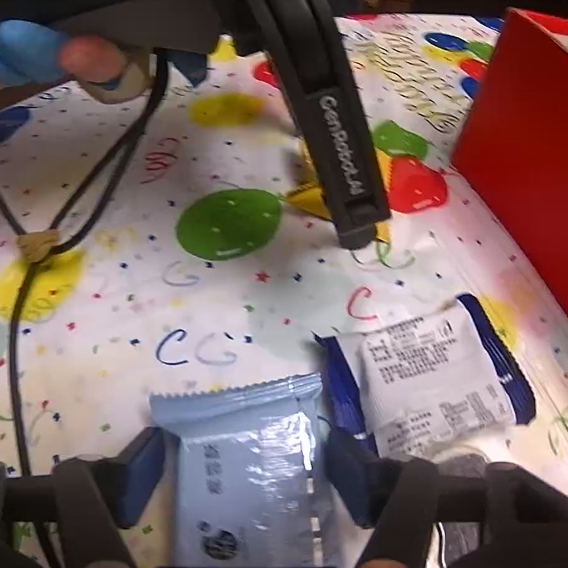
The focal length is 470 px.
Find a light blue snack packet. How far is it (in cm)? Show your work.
Pixel: (249, 484)
Edge pixels: (175, 485), (319, 469)
Size in pixels = √((319 - 175)² + (485 - 469)²) = 145 px
True size ≈ 4.3 cm
Distance = focal length · true size / size in pixels = 470 · 4.3 / 145 = 13.9 cm
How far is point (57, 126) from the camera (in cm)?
26.0
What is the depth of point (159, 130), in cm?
25.6
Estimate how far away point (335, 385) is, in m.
0.176
